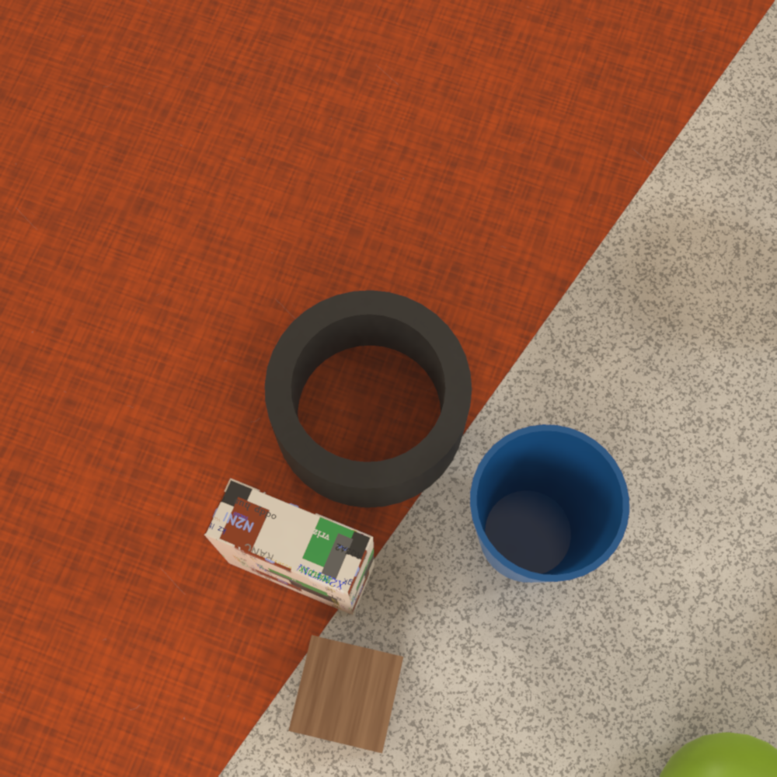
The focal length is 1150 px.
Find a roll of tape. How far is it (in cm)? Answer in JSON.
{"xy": [356, 329], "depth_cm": 59.8}
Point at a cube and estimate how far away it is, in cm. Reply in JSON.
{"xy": [346, 694], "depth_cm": 52.8}
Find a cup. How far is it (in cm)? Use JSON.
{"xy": [548, 504], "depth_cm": 59.5}
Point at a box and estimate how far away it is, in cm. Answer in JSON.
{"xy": [292, 546], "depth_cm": 50.4}
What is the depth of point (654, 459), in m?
0.606
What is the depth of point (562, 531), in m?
0.591
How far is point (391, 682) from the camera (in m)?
0.530
